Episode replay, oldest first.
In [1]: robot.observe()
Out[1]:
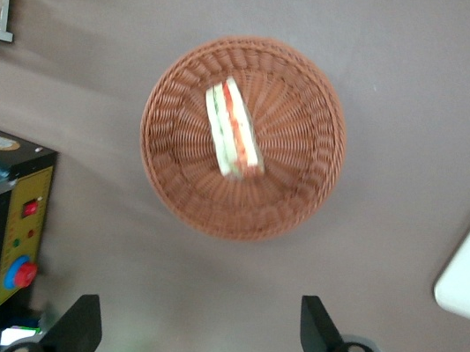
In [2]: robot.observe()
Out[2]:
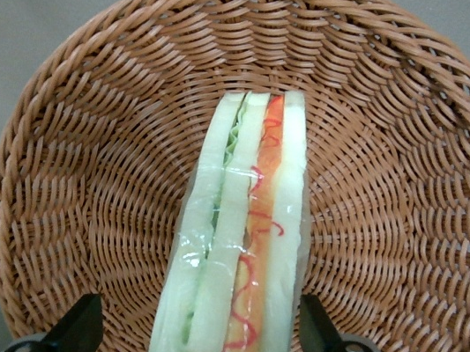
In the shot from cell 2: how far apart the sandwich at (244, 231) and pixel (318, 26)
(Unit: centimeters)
Around 11.2 centimeters, point to point.
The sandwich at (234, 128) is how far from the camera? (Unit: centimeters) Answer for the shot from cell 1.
44.5 centimeters.
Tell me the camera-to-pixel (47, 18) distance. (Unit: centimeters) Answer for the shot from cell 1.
The camera is 52.0 centimeters from pixel (47, 18).
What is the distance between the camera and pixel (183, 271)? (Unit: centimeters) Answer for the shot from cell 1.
That's 60.9 centimeters.
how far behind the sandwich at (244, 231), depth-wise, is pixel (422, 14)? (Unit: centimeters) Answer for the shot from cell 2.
7.7 centimeters more distance.
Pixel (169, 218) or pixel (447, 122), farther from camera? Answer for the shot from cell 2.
Pixel (169, 218).
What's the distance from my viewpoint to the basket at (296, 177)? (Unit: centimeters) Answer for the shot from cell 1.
Looks like 53.7 centimeters.
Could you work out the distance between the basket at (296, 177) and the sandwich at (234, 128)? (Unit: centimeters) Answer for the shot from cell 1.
They're about 14.8 centimeters apart.
